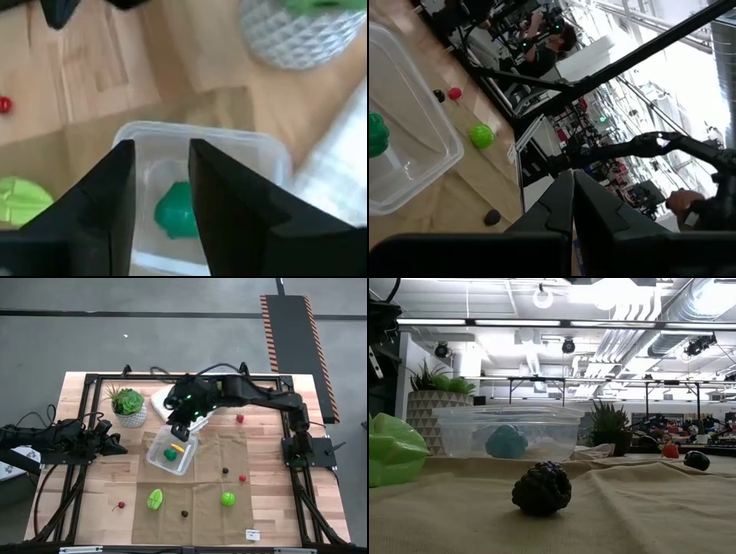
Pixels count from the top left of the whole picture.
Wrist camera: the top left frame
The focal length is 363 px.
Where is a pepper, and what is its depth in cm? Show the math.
Location: (174, 209)
Edges: (169, 187), (178, 238)
Size in pixels = sqrt((178 - 169)^2 + (238 - 187)^2) = 52 px
Actual size ≈ 5.1 cm
Distance from the camera = focal length * actual size / size in pixels = 363 * 5.1 / 52 = 35.6 cm
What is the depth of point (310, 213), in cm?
6.2
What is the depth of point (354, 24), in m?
0.336
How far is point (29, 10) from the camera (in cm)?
55.3
